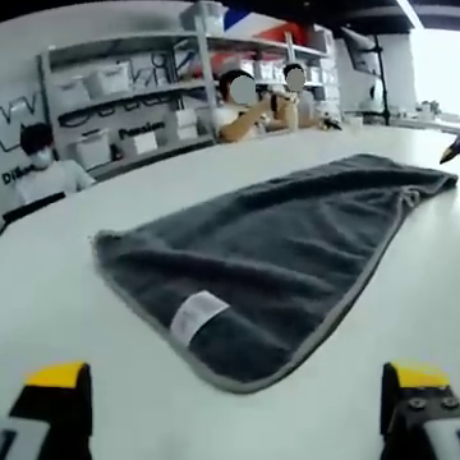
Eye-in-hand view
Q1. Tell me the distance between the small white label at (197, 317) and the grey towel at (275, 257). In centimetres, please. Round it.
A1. ~11 cm

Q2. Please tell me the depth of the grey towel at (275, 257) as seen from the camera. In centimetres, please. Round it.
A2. ~28 cm

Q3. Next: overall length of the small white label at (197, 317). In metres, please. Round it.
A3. ~0.05 m

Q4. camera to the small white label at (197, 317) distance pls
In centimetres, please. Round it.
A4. ~21 cm

